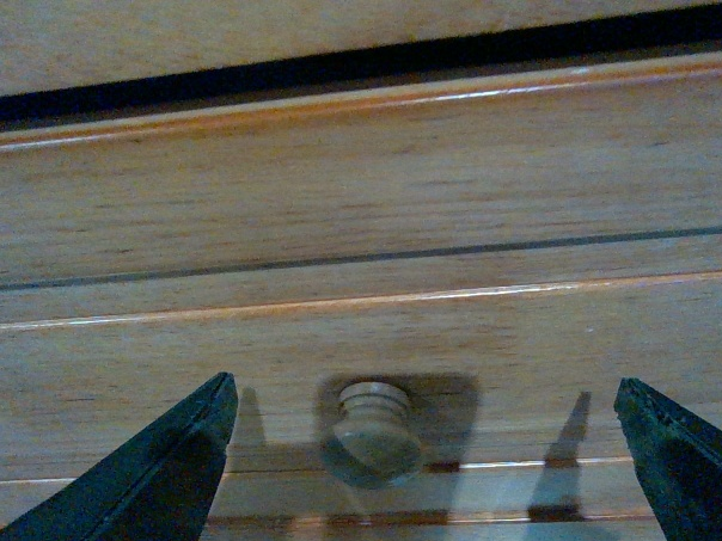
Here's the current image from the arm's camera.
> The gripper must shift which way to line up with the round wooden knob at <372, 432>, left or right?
left
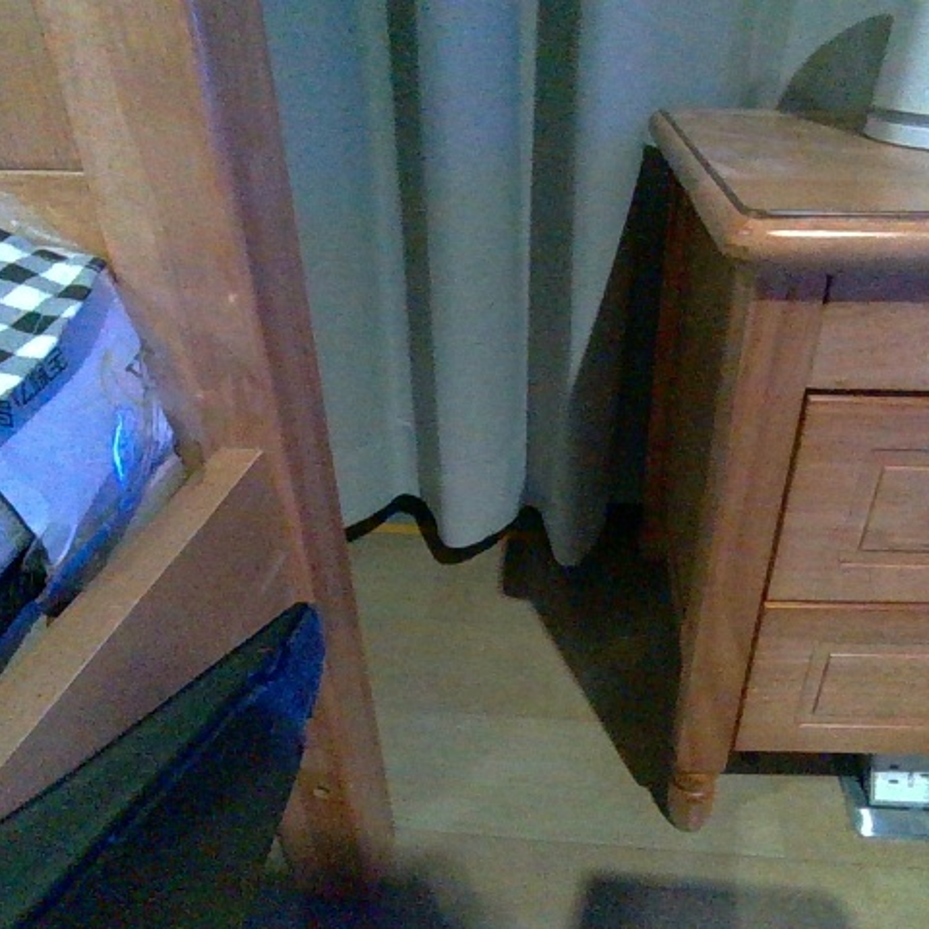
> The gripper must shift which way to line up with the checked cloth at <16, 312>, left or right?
left
